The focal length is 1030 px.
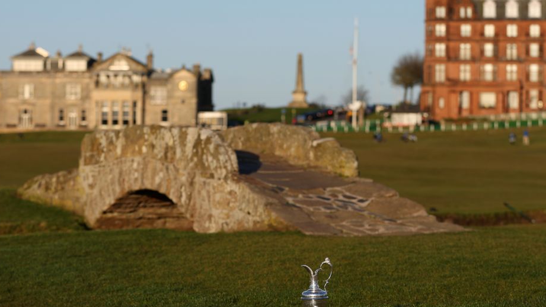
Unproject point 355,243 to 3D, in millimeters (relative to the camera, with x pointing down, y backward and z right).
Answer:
(1647, -18730, 1512)

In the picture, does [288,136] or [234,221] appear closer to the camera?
[234,221]

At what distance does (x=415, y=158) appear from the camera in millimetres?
67505

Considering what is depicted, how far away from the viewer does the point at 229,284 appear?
609 inches

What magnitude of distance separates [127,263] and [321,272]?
3.83 meters

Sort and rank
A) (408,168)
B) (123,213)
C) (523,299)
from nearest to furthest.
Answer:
(523,299) → (123,213) → (408,168)

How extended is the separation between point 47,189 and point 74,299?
49.1 feet

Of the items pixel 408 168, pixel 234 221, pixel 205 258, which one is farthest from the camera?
pixel 408 168

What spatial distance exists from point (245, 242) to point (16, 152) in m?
56.5

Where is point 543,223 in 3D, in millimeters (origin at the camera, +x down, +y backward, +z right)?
(1941, -28533, 7556)

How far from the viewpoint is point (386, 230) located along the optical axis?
2076cm

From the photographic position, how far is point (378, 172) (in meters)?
50.5

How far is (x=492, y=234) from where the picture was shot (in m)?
20.5

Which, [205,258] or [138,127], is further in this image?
[138,127]

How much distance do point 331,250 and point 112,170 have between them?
28.4 ft

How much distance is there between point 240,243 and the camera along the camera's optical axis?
760 inches

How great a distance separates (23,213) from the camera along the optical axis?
28.2 m

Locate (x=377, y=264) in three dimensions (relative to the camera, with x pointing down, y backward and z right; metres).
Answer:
(1.79, -16.50, 1.68)

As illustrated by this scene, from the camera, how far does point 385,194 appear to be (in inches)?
920

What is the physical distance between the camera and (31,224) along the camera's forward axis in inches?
1054

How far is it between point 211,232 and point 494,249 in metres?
6.29

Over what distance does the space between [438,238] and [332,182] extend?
17.4ft

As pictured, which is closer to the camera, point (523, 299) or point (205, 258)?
point (523, 299)
